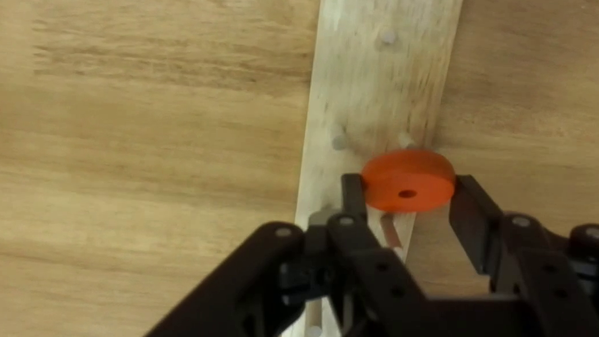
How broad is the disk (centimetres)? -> The disk: about 3.4 centimeters.
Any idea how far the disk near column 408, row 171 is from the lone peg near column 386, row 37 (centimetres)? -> approx 5.9 centimeters
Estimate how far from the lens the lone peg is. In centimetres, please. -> Approximately 17.5 centimeters.
